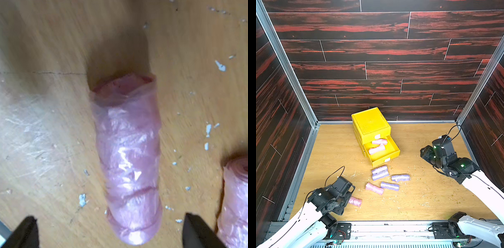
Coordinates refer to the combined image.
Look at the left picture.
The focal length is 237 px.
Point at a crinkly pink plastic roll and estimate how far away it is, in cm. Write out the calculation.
Pixel: (128, 164)
Edge pixels: (121, 76), (141, 244)
Span in pixels = √((141 - 121)² + (244 - 76)²) = 169 px
Actual span ≈ 10.6 cm
Distance from the camera = focal length × actual span / span in pixels = 237 × 10.6 / 169 = 14.9 cm
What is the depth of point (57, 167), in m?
0.16
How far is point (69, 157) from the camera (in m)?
0.16
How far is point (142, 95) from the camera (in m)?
0.13
